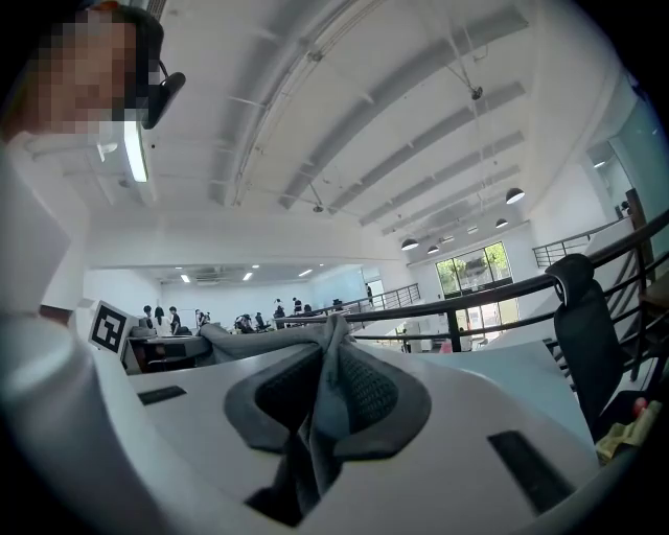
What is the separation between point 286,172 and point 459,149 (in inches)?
160.76

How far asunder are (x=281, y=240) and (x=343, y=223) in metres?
2.39

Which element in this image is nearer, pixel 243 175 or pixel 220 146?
pixel 220 146

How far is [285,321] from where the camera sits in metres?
2.65

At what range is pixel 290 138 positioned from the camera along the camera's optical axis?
211.9 centimetres

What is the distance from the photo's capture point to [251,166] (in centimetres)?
216.0

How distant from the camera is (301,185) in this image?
316.2 centimetres

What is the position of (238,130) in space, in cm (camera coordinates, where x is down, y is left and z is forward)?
(-189.1, 132.5, 162.0)

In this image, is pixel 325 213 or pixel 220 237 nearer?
pixel 220 237

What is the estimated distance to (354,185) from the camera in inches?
151.99

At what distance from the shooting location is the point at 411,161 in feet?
10.14

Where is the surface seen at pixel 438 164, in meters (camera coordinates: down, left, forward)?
(-2.578, -2.721, 3.230)

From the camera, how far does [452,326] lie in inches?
33.87

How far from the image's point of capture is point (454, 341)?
0.83 m

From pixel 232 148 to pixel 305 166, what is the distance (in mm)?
1395

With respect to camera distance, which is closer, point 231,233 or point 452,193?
point 231,233

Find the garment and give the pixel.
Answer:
[325, 402]

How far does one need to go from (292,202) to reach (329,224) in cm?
151.2
